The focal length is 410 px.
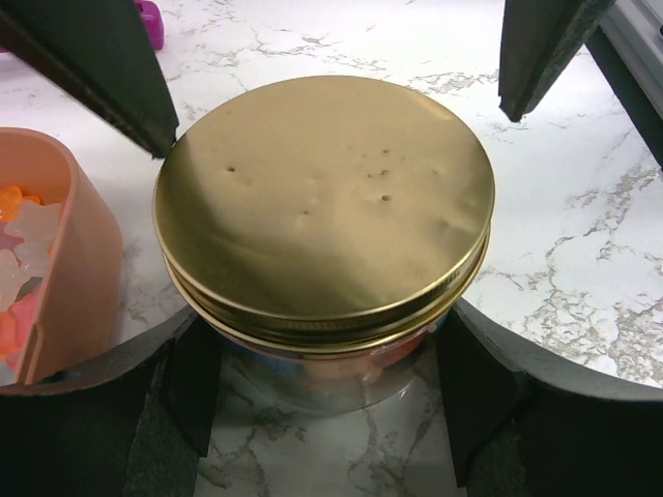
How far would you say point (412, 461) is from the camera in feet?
0.411

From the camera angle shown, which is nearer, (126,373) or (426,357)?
(126,373)

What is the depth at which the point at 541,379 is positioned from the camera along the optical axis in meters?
0.071

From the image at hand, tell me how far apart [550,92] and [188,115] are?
0.201 m

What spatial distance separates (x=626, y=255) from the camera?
0.166m

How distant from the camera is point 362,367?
0.101 m

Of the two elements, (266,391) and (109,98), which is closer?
(109,98)

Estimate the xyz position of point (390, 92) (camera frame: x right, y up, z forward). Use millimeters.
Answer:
(15, 45, 114)

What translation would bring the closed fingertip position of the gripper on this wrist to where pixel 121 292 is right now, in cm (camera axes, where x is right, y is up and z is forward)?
(-8.3, 0.2, 0.9)

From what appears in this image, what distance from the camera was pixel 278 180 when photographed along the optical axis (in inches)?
3.76

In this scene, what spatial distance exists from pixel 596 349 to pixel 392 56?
0.636 feet

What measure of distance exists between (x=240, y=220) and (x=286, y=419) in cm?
7.6

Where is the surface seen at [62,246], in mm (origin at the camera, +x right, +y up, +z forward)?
(-81, 1, 118)

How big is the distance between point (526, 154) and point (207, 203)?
0.548 feet

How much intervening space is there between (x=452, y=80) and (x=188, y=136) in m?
0.178

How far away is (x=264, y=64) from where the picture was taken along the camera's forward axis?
24.2cm

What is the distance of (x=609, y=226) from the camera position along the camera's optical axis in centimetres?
17.5

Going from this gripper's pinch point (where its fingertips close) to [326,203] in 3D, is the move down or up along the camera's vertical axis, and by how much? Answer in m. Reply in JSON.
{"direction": "up", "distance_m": 0.029}

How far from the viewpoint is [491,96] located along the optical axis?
8.84 inches

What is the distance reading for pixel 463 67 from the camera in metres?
0.240

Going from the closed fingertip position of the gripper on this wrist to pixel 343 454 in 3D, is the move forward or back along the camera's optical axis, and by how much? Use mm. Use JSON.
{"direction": "back", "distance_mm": 23}

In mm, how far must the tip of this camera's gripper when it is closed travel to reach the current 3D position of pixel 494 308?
62

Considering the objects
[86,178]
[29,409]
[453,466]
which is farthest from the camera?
[86,178]

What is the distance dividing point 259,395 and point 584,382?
0.327 ft

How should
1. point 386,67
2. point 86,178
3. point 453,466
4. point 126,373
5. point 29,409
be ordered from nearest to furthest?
point 29,409, point 126,373, point 453,466, point 86,178, point 386,67

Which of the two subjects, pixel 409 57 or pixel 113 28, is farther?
pixel 409 57

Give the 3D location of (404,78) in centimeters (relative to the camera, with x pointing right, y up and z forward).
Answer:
(3.9, 10.0, 23.4)
